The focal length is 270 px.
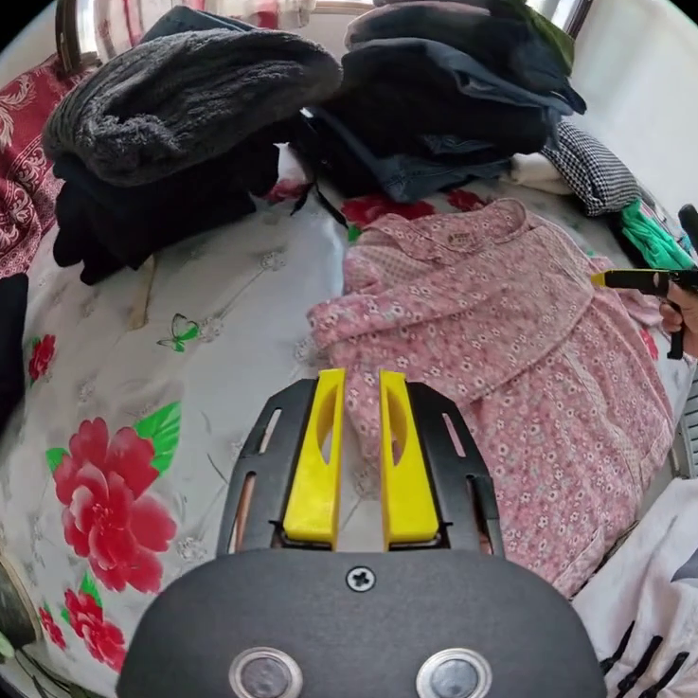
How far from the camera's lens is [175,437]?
270mm

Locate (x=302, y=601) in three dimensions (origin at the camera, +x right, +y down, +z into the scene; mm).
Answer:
(-10, 50, 38)

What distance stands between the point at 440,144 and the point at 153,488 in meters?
0.644

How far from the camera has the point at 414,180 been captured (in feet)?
1.434

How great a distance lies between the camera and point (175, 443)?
0.266 metres

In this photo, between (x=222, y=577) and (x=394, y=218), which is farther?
(x=394, y=218)

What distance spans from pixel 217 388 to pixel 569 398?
485 mm

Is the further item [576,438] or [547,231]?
[547,231]

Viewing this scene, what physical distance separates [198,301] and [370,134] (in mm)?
384

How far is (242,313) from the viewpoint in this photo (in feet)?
1.129

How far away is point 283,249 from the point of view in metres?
0.396

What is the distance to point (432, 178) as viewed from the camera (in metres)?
0.459

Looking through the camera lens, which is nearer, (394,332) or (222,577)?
(222,577)

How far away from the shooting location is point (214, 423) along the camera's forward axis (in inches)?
11.03

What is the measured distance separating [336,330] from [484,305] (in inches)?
8.61

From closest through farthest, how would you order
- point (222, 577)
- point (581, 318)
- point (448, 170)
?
point (222, 577) < point (581, 318) < point (448, 170)

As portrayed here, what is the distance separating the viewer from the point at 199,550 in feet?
0.716

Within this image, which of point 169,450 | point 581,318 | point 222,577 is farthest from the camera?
point 581,318

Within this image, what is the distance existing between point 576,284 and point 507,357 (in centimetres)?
26.0

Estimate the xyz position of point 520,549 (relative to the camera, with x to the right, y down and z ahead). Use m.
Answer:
(0.207, 0.242, 0.222)

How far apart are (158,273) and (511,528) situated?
629mm

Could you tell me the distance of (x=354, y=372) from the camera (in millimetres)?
298

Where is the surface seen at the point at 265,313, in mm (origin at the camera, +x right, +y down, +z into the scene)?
(-110, -47, 345)
